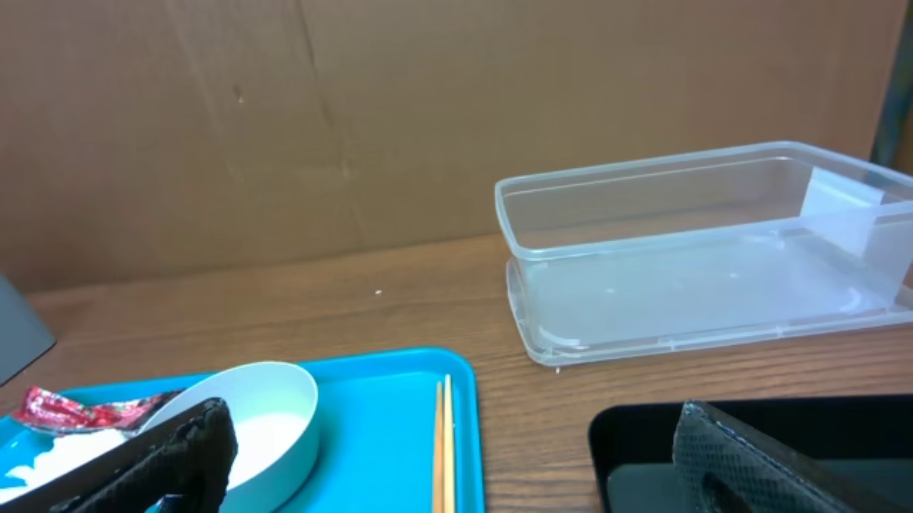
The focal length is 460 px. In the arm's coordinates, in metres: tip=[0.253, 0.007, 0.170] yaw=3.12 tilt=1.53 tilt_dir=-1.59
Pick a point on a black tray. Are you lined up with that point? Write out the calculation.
Black tray: at (850, 432)
Spot straight below the gripper: below the picture
Offset right in the picture ~ 0.200 m
Offset up in the picture ~ 0.116 m
Picture right, in the arm's axes = (cos(yaw), sin(yaw)) = (cos(3.12), sin(3.12)) = (-1.000, 0.022)
Picture up, in the arm's axes = (-sin(yaw), cos(yaw)) = (-0.022, -1.000)
Move = offset right * picture right + offset up * picture up = 0.200 * (-1.000, 0.022) + 0.116 * (-0.022, -1.000) = (-0.203, -0.112) m
Target = tip + move = (0.253, 0.007) + (-0.203, -0.112) = (0.050, -0.105) m
Length of the move = sqrt((-0.203)**2 + (-0.112)**2) = 0.232 m
Lined up (within 0.02 m)? 0.232 >= 0.02, so no
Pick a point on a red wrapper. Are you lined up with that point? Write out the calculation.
Red wrapper: at (52, 413)
Spot straight below the gripper: below the picture
Offset right in the picture ~ -0.348 m
Offset up in the picture ~ 0.201 m
Picture right, in the arm's axes = (cos(yaw), sin(yaw)) = (cos(3.12), sin(3.12)) = (-1.000, 0.022)
Picture up, in the arm's axes = (-sin(yaw), cos(yaw)) = (-0.022, -1.000)
Move = offset right * picture right + offset up * picture up = -0.348 * (-1.000, 0.022) + 0.201 * (-0.022, -1.000) = (0.344, -0.209) m
Target = tip + move = (0.253, 0.007) + (0.344, -0.209) = (0.597, -0.202) m
Length of the move = sqrt(0.344**2 + (-0.209)**2) = 0.403 m
Lined up (within 0.02 m)? 0.403 >= 0.02, so no
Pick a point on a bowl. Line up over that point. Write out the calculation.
Bowl: at (267, 389)
Spot straight below the gripper: below the picture
Offset right in the picture ~ -0.168 m
Offset up in the picture ~ 0.201 m
Picture right, in the arm's axes = (cos(yaw), sin(yaw)) = (cos(3.12), sin(3.12)) = (-1.000, 0.022)
Picture up, in the arm's axes = (-sin(yaw), cos(yaw)) = (-0.022, -1.000)
Move = offset right * picture right + offset up * picture up = -0.168 * (-1.000, 0.022) + 0.201 * (-0.022, -1.000) = (0.164, -0.205) m
Target = tip + move = (0.253, 0.007) + (0.164, -0.205) = (0.417, -0.198) m
Length of the move = sqrt(0.164**2 + (-0.205)**2) = 0.263 m
Lined up before moving (within 0.02 m)? 0.263 >= 0.02, so no
